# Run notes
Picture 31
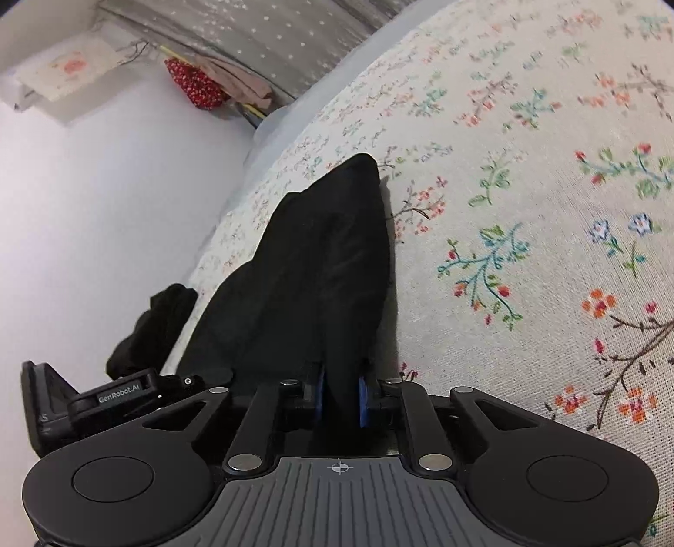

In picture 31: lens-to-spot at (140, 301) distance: 1334 mm
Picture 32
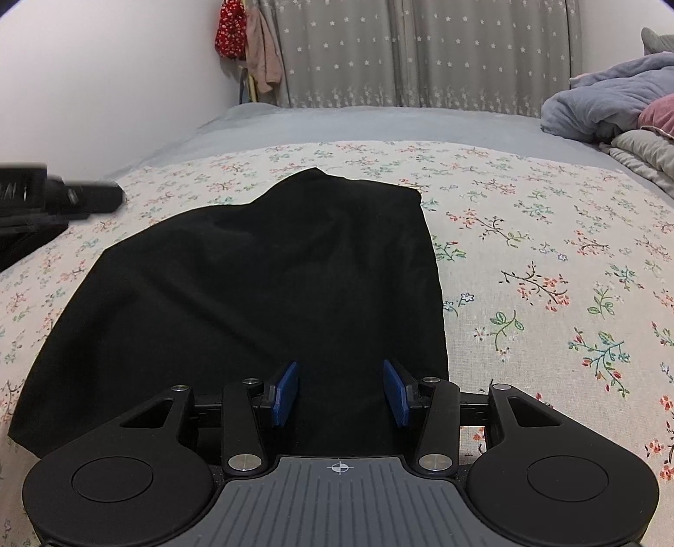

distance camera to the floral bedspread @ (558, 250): 210 mm
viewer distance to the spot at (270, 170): 445 mm
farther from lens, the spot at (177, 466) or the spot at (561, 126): The spot at (561, 126)
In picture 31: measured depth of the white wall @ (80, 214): 1238 mm
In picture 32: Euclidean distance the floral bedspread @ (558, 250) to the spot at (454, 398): 199 mm
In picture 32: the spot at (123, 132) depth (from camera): 1332 mm
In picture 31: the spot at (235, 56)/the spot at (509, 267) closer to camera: The spot at (509, 267)
